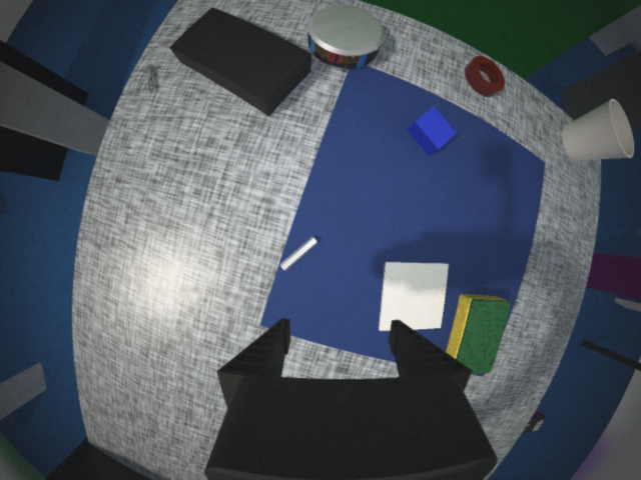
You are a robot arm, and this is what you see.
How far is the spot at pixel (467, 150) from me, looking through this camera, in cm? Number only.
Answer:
27.1
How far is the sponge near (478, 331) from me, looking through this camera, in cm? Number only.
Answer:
24.8
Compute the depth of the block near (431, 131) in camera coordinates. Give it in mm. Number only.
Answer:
242
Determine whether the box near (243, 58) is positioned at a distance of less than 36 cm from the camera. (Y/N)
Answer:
Y
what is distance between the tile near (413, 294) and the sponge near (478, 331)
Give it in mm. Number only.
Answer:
89
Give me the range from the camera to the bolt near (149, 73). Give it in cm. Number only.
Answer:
24.1
